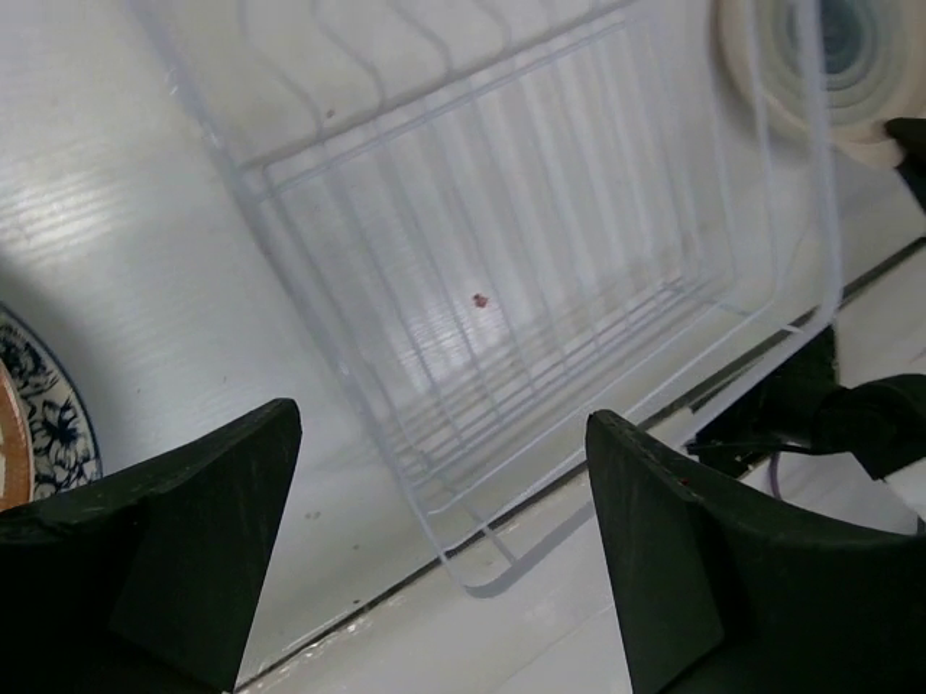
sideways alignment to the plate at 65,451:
Left: 6.5 in.
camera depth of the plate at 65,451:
9.5 in.
